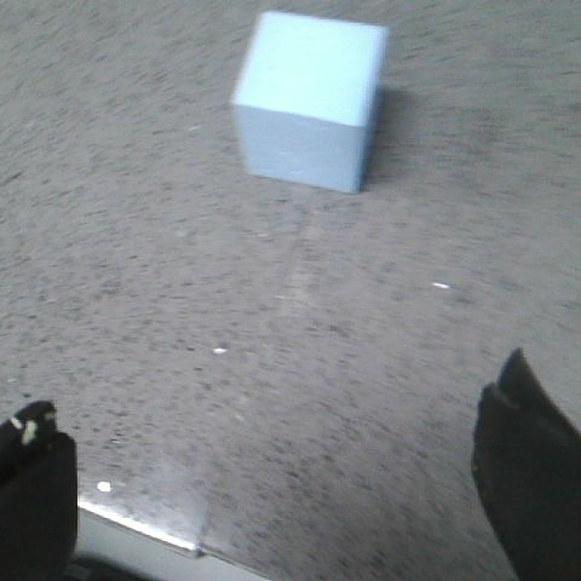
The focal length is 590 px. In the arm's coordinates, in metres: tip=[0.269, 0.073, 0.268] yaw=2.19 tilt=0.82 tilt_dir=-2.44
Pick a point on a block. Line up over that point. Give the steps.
Block: pixel (305, 97)
Going straight down, the gripper lands at: (306, 514)
Offset right in the image ~ 0.011 m
Offset up in the image ~ 0.172 m
Image right, in the arm's axes = (cos(yaw), sin(yaw)) = (cos(2.19), sin(2.19)) = (-0.580, 0.814)
Image up, in the arm's axes = (-sin(yaw), cos(yaw)) = (-0.814, -0.580)
Move = offset right * image right + offset up * image up = 0.011 * (-0.580, 0.814) + 0.172 * (-0.814, -0.580) = (-0.146, -0.091) m
Goal = tip + move = (0.269, 0.073) + (-0.146, -0.091) = (0.123, -0.018) m
Distance to move = sqrt((-0.146)**2 + (-0.091)**2) = 0.172 m
Already lined up (within 0.02 m)? 0.172 >= 0.02, so no
